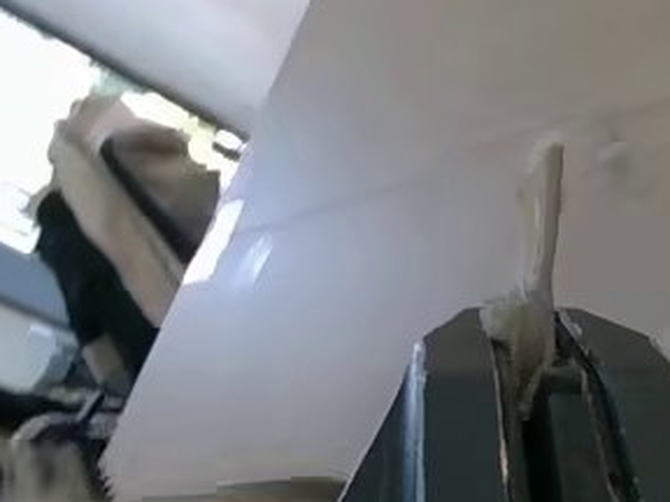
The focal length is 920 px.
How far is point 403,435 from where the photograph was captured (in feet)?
0.231

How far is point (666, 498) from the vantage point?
0.062m

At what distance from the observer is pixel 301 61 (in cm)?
73.8

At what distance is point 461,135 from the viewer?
417 millimetres

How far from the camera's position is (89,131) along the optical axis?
115.0 centimetres

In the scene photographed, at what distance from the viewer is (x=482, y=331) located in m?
0.083

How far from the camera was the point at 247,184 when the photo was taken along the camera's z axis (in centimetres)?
71.7

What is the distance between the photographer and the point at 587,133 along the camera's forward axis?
1.059 feet
